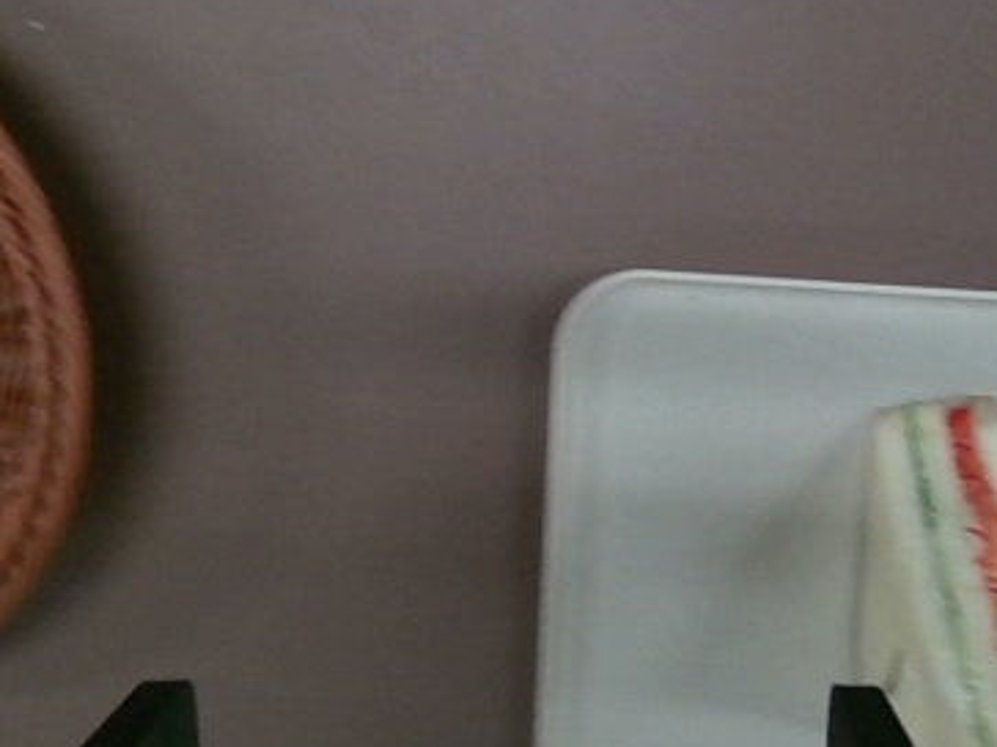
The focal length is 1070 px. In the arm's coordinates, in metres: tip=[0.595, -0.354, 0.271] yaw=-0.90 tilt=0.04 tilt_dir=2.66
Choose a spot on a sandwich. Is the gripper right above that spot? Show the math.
Sandwich: pixel (968, 602)
Going straight down, the gripper lands at: (587, 369)
Error right in the picture ≈ 0.134 m
Error up in the picture ≈ -0.073 m
Picture right, in the arm's axes = (cos(yaw), sin(yaw)) = (cos(-0.90), sin(-0.90)) = (0.622, -0.783)
Picture up, in the arm's axes = (-sin(yaw), cos(yaw)) = (0.783, 0.622)
Move = error right × picture right + error up × picture up = 0.134 × (0.622, -0.783) + (-0.073) × (0.783, 0.622) = (0.026, -0.150) m
New position = tip + move = (0.595, -0.354) + (0.026, -0.150) = (0.621, -0.504) m
Length of the move = √(0.026² + (-0.150)²) = 0.152 m
Lined up (within 0.02 m)? 0.152 ≥ 0.02, so no
